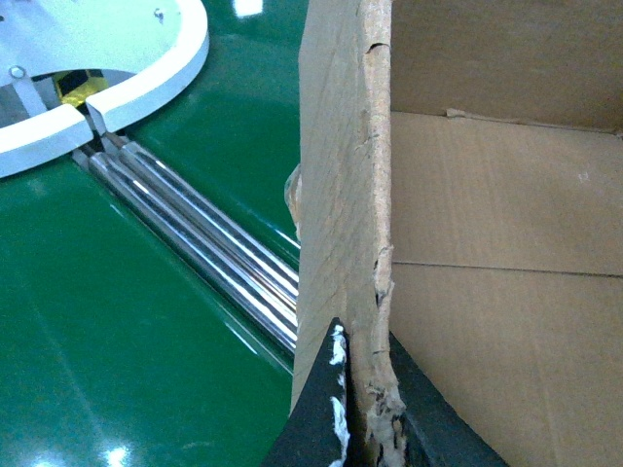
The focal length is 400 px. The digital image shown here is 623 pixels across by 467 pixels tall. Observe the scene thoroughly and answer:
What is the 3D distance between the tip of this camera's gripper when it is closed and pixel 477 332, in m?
0.196

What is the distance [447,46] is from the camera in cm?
27.8

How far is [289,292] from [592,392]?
0.830 feet

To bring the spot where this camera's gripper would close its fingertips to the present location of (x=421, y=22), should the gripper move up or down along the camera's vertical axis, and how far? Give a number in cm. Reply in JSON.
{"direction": "up", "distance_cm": 17.0}

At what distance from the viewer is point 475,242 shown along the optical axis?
297 millimetres

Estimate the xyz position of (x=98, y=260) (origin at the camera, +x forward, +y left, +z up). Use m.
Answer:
(0.401, 0.227, -0.018)

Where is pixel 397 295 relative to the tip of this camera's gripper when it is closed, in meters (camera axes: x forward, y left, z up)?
(0.168, -0.044, -0.014)

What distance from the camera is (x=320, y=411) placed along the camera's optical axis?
6.5 centimetres

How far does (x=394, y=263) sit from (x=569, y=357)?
13.5cm

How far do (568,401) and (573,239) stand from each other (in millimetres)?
131

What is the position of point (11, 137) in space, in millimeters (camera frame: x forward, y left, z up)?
(435, 344, 117)

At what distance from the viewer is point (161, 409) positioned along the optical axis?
1.064ft

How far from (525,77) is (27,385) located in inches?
18.77

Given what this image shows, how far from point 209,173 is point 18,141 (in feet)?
0.681

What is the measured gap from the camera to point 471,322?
267mm

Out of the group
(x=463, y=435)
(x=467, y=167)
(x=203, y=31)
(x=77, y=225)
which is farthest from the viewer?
(x=203, y=31)

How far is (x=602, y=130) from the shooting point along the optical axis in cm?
37.1

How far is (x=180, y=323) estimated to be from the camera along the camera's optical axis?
0.367m

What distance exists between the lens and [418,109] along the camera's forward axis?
33.9cm

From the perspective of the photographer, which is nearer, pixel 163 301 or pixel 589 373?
pixel 589 373

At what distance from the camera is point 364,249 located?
79 mm

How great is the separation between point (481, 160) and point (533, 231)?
0.073m

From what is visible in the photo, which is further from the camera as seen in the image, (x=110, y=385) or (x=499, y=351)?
(x=110, y=385)

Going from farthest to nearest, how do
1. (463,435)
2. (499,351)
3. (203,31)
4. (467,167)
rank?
(203,31) → (467,167) → (499,351) → (463,435)

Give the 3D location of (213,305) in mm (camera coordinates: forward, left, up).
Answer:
(381, 103, -61)

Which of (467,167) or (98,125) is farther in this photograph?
(98,125)

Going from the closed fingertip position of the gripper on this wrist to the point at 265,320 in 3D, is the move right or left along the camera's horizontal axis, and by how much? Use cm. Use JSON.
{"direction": "left", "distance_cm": 6.0}
